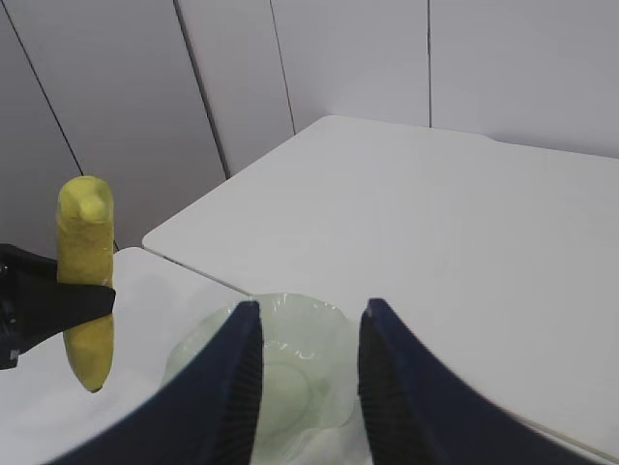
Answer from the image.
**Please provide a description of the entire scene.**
A pale green, translucent-looking dish with a wavy rim rests on a white surface, with two dark gripper fingers in front of it at the bottom of the view. At the left, another black gripper grasps a yellow, elongated object resembling a banana. Plain grey and white panels stand behind the surface.

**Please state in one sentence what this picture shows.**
The picture shows a black gripper holding a yellow, banana-like object near a pale green dish with a wavy rim on a white surface.

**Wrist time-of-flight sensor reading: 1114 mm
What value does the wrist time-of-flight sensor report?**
The wrist time-of-flight sensor reports 1114 mm.

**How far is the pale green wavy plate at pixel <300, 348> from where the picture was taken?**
I'd estimate 0.573 metres.

